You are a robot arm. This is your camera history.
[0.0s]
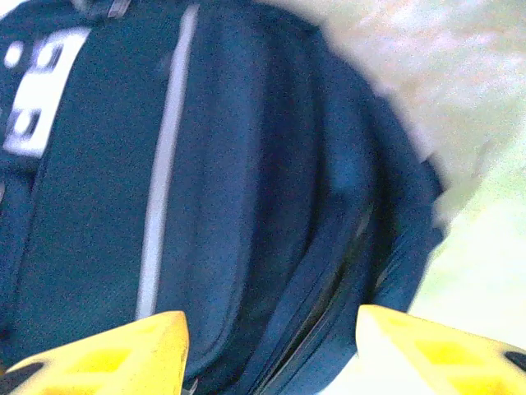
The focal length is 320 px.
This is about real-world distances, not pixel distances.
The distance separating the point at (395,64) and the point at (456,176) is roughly 4 inches.
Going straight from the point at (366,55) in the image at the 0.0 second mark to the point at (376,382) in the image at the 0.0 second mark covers 9 inches.
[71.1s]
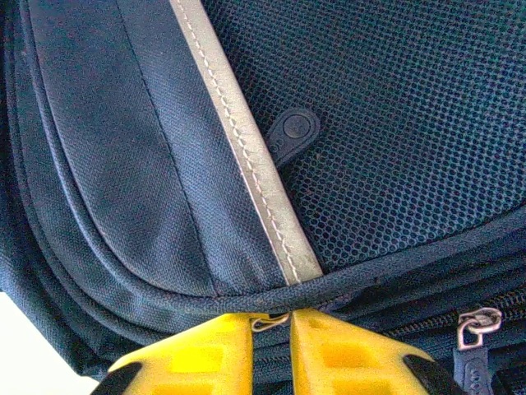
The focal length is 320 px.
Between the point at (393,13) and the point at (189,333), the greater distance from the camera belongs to the point at (393,13).
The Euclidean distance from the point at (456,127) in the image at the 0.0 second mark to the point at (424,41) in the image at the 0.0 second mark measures 3 inches.
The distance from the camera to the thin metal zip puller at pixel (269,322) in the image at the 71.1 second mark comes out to 4 inches.
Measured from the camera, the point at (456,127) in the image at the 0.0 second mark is 8 inches away.
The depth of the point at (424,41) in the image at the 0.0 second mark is 9 inches.
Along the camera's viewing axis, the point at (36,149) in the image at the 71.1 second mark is 5 inches out.
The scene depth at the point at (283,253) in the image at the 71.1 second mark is 3 inches.
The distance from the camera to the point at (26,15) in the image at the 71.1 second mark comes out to 5 inches.
